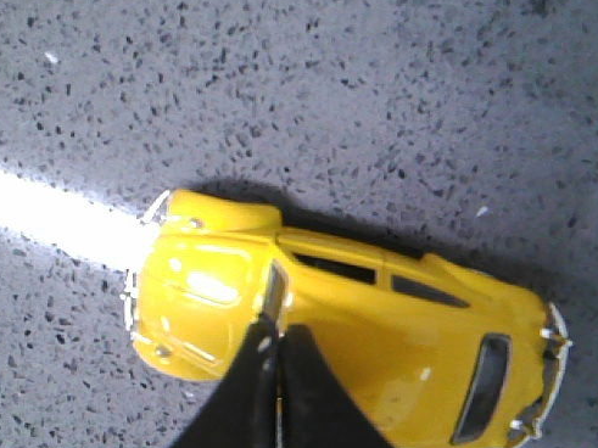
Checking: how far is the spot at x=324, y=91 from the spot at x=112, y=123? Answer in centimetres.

approximately 6.1 cm

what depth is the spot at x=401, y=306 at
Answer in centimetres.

approximately 13.3 cm

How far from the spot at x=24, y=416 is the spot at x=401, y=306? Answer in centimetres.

approximately 12.2 cm

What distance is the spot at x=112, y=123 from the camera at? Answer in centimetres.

approximately 16.9 cm

